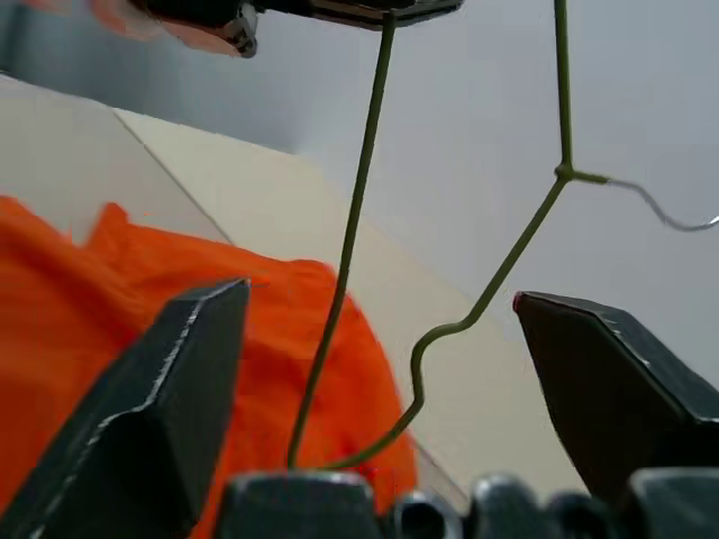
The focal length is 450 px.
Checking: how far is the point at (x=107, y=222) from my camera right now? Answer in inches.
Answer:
14.2 in
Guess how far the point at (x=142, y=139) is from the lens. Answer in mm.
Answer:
523 mm
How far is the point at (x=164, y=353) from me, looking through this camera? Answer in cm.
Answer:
6.4 cm
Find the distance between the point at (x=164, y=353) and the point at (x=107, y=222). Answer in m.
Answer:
0.349 m
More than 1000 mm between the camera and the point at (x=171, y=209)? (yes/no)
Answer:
no
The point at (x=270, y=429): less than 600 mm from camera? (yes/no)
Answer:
yes
